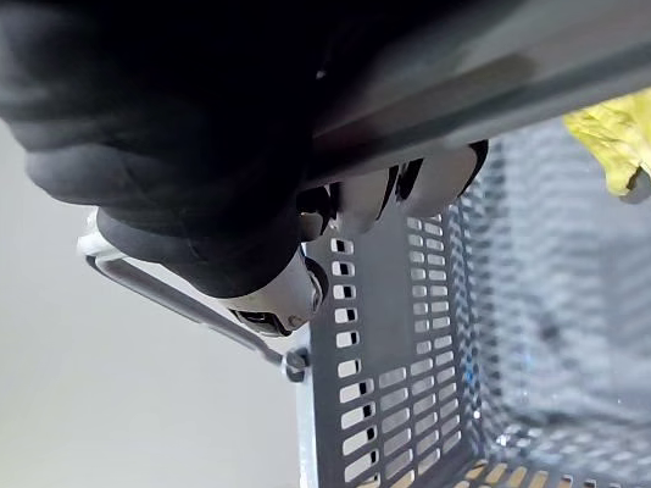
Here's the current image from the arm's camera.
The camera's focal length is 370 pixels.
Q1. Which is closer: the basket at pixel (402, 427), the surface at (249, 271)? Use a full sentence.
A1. Looking at the basket at pixel (402, 427) and the surface at (249, 271), the camera sits closer to the surface at (249, 271).

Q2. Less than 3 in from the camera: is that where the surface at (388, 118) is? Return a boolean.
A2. True

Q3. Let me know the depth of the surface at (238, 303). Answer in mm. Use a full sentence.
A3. The surface at (238, 303) appears at a camera distance of 87 mm.

